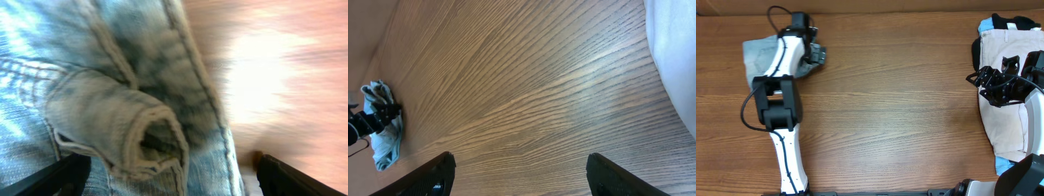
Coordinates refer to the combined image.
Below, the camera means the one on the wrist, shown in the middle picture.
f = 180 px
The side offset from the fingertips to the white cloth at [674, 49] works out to 136 millimeters to the right.
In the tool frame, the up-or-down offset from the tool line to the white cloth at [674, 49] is 45 millimeters up.
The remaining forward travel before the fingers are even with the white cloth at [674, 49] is 87 millimeters.
